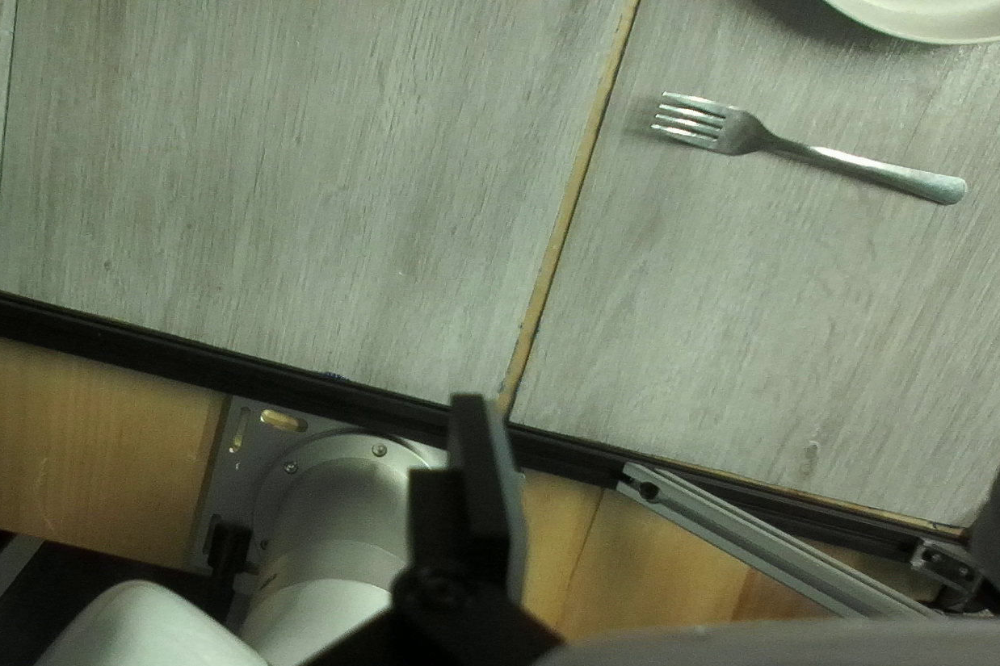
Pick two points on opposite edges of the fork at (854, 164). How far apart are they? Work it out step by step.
Real size ≈ 17.4 cm
Edge pixels: (657, 111), (964, 194)
Size in the image = sqrt((964 - 657)^2 + (194 - 111)^2) = 318 px
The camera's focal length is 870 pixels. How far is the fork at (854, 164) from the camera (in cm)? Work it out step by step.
Distance = focal length * real size / size in the image = 870 * 17.4 / 318 = 47.6 cm
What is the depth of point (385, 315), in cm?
50.6
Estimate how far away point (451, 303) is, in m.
0.503
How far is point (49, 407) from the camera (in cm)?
53.3
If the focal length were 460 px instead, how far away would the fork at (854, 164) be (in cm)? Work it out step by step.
Distance = focal length * real size / size in the image = 460 * 17.4 / 318 = 25.2 cm
